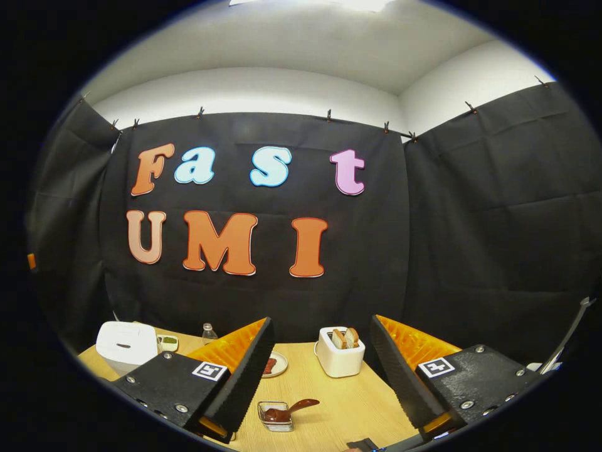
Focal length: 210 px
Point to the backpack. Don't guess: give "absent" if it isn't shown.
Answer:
absent
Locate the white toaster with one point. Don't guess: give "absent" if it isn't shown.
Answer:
(x=341, y=359)
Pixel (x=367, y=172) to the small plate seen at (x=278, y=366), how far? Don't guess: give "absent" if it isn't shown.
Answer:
About 109.6 centimetres.
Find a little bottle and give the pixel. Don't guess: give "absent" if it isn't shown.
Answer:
(x=207, y=333)
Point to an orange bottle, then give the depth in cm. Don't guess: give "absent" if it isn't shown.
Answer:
absent
